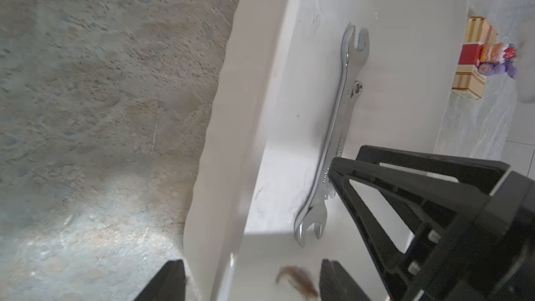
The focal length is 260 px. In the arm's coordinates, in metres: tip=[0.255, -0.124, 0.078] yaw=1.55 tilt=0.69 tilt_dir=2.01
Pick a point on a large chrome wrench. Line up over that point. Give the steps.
Large chrome wrench: pixel (354, 51)
Spot straight below the gripper: (190, 202)
Gap right in the image ≈ 0.130 m
Gap up in the image ≈ 0.081 m
Image right, in the arm's axes = (cos(yaw), sin(yaw)) = (cos(1.55), sin(1.55)) = (0.021, 1.000)
Image up, in the arm's axes = (-sin(yaw), cos(yaw)) = (-1.000, 0.021)
Move = gap right · image right + gap up · image up = 0.130 · (0.021, 1.000) + 0.081 · (-1.000, 0.021) = (-0.078, 0.132) m
Goal = tip + move = (0.255, -0.124) + (-0.078, 0.132) = (0.177, 0.008) m
Distance to move = √((-0.078)² + 0.132²) = 0.153 m
Lined up before the move (within 0.02 m)? 0.153 ≥ 0.02, so no
